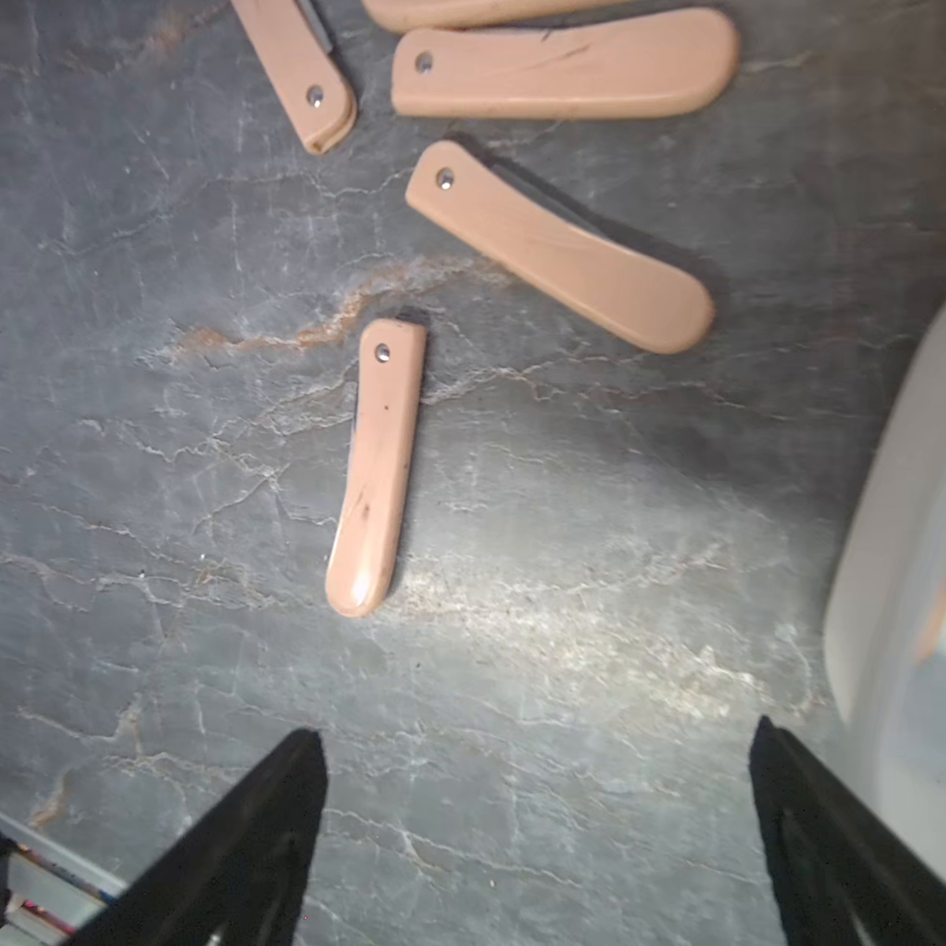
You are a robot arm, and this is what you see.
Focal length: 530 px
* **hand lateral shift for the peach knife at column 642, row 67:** Right: 28 mm
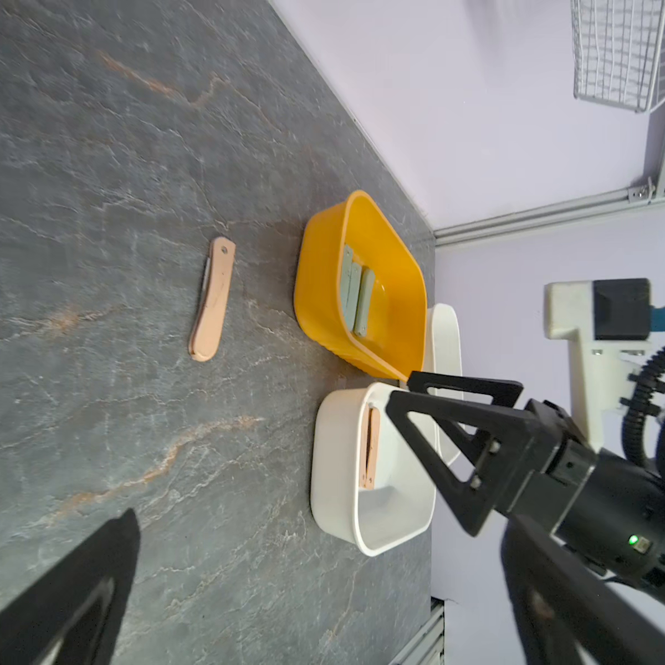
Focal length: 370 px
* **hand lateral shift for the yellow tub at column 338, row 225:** Right: 31 mm
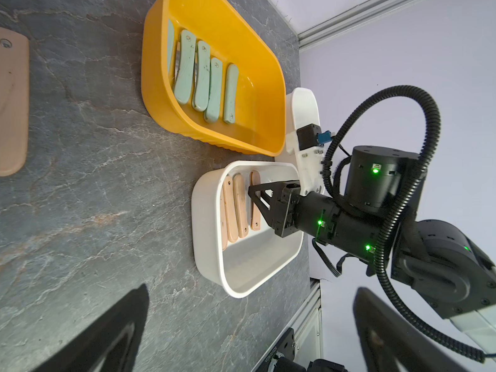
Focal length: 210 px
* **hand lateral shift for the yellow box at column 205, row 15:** Left: 50 mm
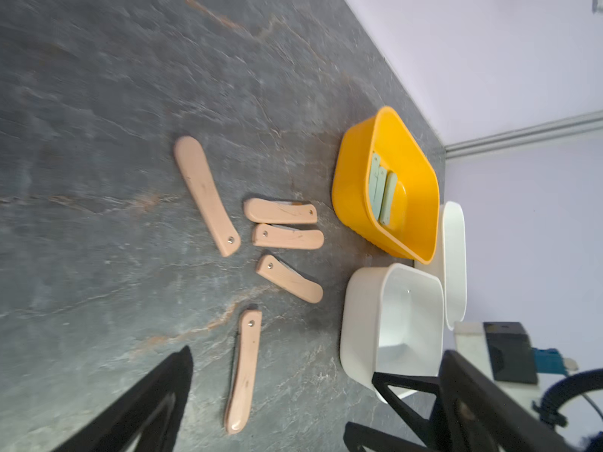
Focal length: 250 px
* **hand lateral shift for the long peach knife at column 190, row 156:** Left: 96 mm
